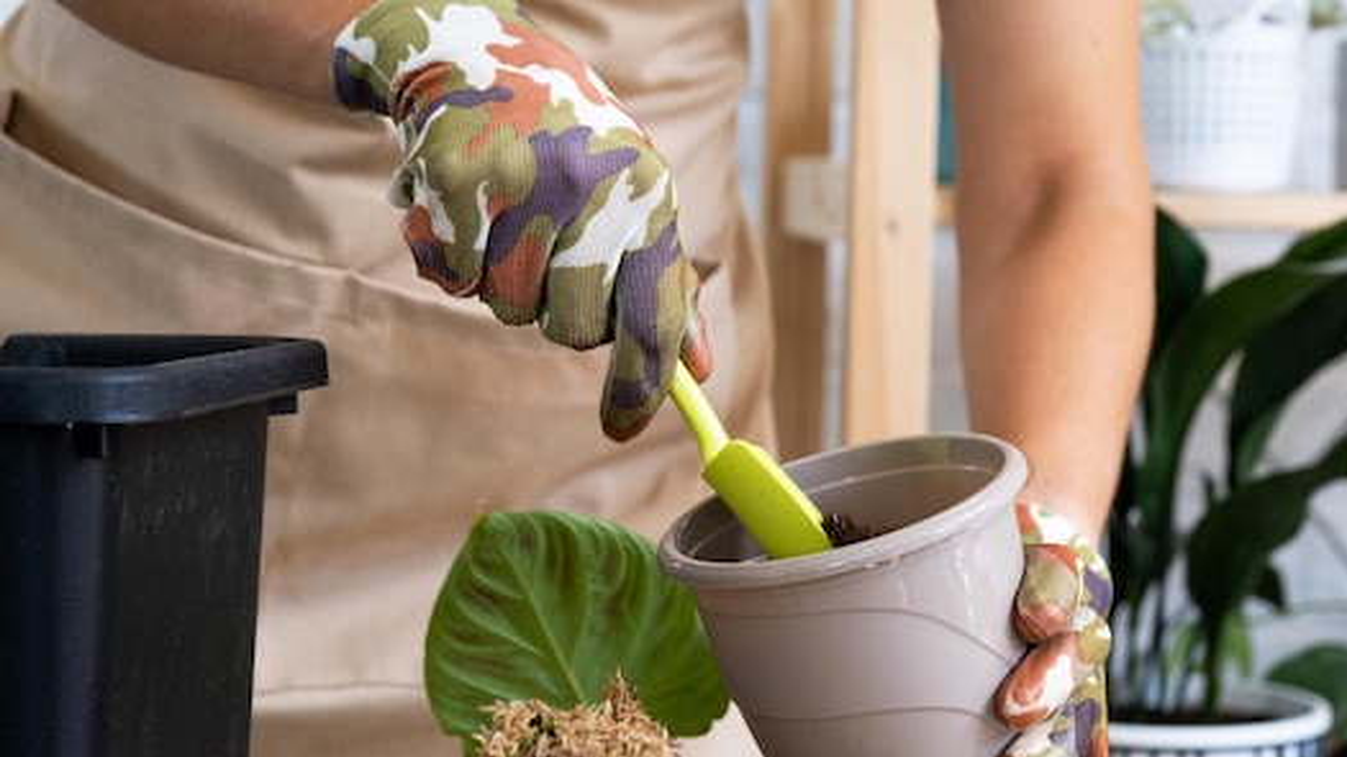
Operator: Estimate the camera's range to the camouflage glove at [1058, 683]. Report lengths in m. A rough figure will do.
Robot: approx. 1.2 meters
